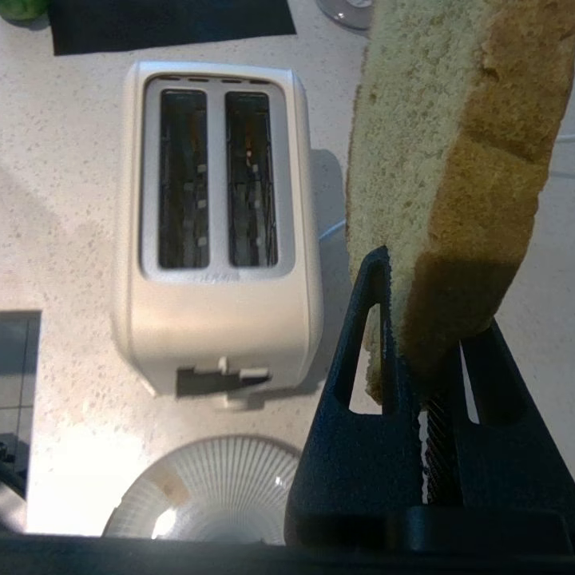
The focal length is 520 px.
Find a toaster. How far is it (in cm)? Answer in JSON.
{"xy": [217, 290], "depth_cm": 29.1}
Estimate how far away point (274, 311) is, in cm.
29.5
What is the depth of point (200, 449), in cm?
39.8
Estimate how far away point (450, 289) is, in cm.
8.1
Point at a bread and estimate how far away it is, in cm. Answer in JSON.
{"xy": [476, 174], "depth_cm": 7.5}
